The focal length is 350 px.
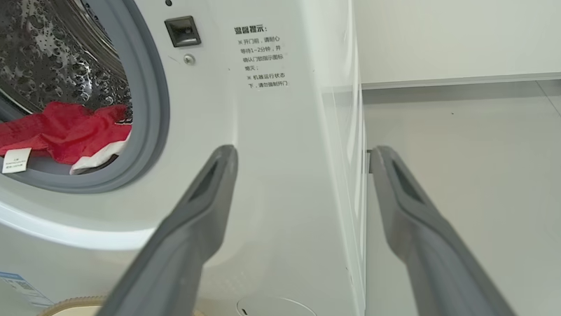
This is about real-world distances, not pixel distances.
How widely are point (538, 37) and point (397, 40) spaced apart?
0.298 meters

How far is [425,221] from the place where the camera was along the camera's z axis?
0.074 meters

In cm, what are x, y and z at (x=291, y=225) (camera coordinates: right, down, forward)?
(1.0, 6.1, 32.4)

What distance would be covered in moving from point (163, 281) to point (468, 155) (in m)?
0.768

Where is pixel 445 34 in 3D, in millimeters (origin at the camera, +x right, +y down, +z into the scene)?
(371, -275, 738)

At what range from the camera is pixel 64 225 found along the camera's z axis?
0.428 m

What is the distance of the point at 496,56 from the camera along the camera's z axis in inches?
29.57

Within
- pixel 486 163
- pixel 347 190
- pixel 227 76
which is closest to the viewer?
pixel 227 76

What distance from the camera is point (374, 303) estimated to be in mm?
523

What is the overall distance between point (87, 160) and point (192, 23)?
0.226 meters

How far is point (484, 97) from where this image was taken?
84.4cm

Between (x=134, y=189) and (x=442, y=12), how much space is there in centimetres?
69.8

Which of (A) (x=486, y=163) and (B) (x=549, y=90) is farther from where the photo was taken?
(B) (x=549, y=90)

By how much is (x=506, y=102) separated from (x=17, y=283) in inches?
41.21

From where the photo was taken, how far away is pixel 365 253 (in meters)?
0.573

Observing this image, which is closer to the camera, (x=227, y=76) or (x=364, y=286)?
(x=227, y=76)

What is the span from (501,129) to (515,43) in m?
0.195

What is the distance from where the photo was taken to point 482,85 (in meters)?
0.886

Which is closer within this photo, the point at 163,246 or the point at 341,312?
the point at 163,246

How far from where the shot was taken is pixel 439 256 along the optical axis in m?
0.068

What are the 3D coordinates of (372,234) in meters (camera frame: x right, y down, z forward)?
(0.161, 0.132, 0.612)

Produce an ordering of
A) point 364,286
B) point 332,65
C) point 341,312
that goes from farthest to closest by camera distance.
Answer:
point 364,286 > point 341,312 > point 332,65

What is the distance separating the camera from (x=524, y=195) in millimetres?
612
